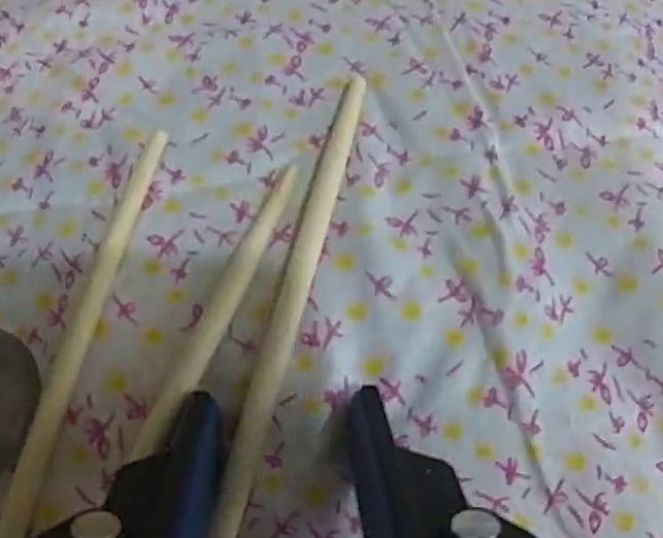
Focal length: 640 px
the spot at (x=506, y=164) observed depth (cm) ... 15.2
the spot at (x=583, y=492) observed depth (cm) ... 11.7
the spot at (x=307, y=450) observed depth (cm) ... 12.1
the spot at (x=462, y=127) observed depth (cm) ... 15.6
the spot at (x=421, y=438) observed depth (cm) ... 12.3
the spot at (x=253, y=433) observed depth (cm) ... 12.2
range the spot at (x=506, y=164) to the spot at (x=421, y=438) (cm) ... 7.1
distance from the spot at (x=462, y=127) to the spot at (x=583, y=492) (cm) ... 9.2
